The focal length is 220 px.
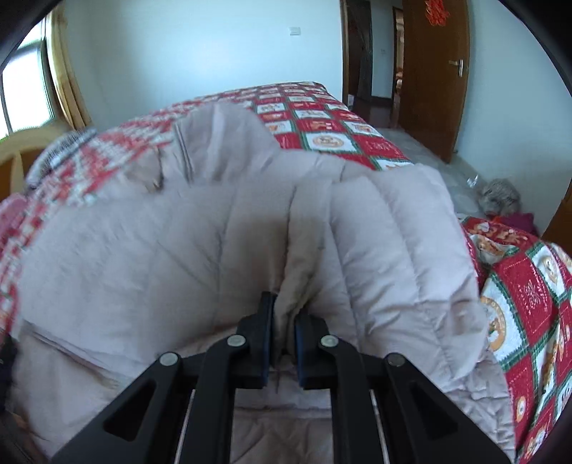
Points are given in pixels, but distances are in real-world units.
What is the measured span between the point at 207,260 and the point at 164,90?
2190 millimetres

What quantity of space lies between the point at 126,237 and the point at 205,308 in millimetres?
98

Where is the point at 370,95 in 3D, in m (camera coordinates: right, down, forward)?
(1.459, -2.386, 2.736)

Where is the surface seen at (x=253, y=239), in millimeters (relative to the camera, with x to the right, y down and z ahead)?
(-16, -2, 135)

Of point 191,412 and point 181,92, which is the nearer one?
point 191,412

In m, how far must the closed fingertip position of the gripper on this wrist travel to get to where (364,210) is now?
0.083

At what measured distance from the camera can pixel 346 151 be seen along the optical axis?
304mm

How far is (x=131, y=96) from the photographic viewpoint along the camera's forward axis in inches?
54.24

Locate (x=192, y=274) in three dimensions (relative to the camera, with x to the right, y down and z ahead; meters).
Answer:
(-0.052, 0.019, 0.122)

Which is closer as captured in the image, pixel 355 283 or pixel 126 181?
pixel 355 283

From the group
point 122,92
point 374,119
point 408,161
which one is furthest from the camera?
point 374,119

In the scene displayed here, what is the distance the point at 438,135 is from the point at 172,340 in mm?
2192

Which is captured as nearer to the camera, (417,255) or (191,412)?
(191,412)

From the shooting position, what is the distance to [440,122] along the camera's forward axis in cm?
129.5

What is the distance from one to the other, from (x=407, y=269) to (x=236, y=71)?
6.825ft

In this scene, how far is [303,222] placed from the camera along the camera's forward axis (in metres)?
0.139

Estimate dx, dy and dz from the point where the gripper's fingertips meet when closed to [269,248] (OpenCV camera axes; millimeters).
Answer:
(-7, -33, 1)

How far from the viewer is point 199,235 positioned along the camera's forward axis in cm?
13.8

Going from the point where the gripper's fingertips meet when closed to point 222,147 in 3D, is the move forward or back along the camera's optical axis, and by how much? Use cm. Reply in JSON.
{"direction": "forward", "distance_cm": 6.3}

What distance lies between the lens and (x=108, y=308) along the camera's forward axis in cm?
11.1

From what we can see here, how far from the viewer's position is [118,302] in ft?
0.374

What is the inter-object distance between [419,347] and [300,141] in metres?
0.338

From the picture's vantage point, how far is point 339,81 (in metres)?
1.569

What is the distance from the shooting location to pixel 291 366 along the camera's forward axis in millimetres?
89

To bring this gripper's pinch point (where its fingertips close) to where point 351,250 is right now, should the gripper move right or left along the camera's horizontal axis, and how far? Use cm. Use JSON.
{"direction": "right", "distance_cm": 4.2}

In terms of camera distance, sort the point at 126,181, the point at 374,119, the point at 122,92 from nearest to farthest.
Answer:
the point at 126,181, the point at 122,92, the point at 374,119

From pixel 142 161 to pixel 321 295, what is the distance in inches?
11.00
